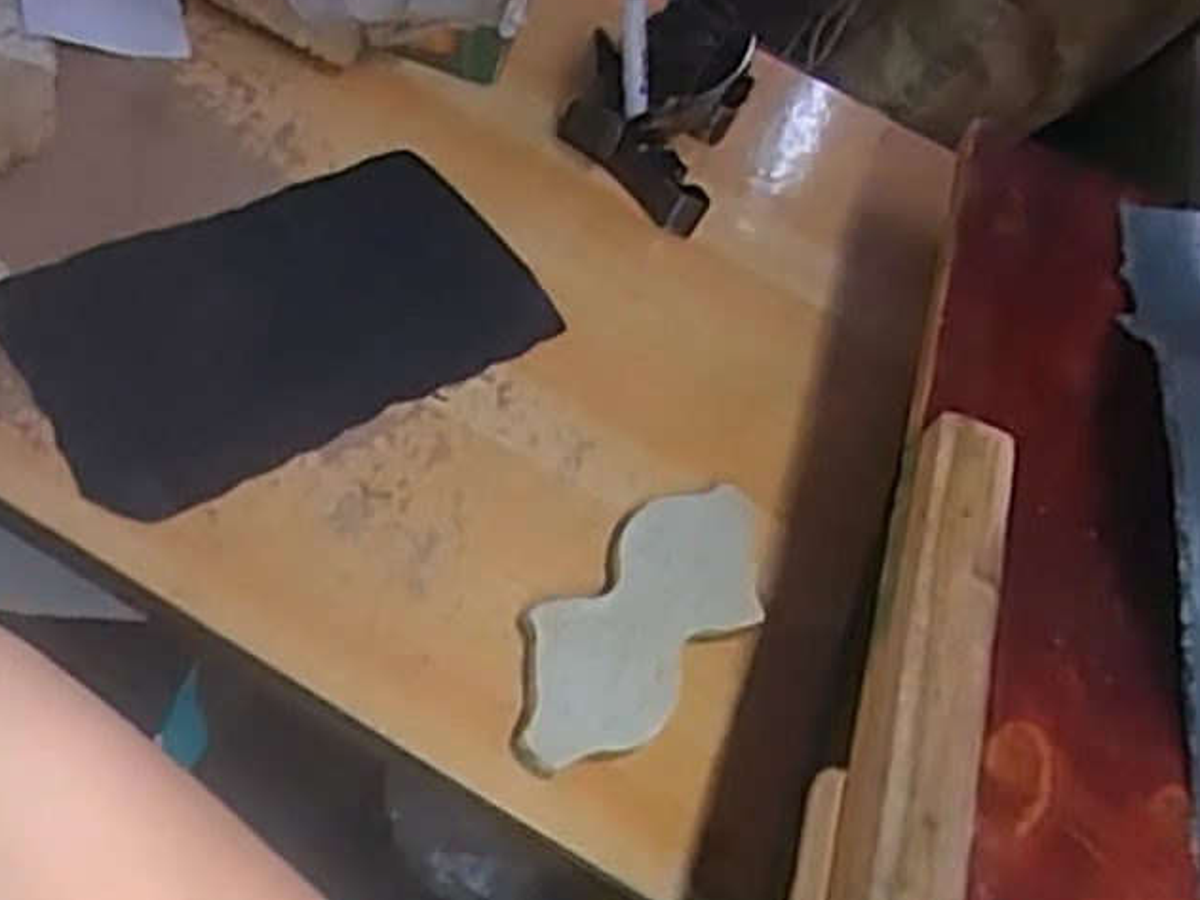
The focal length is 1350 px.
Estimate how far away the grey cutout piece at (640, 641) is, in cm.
69.0
